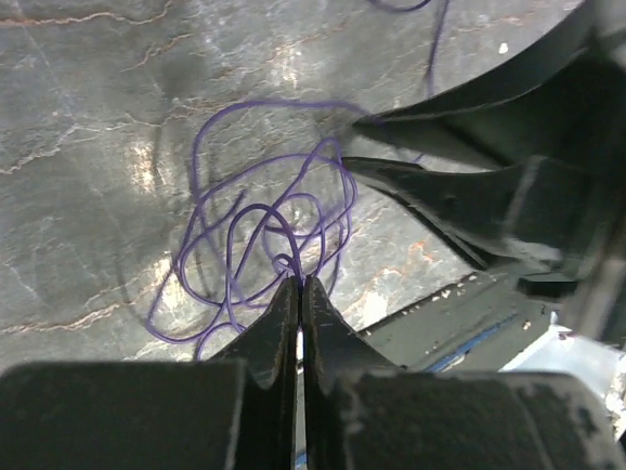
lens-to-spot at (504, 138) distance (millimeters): 142
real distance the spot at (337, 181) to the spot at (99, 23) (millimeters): 114
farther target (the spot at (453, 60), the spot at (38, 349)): spot at (453, 60)
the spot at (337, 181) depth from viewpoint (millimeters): 202
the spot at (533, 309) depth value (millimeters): 391
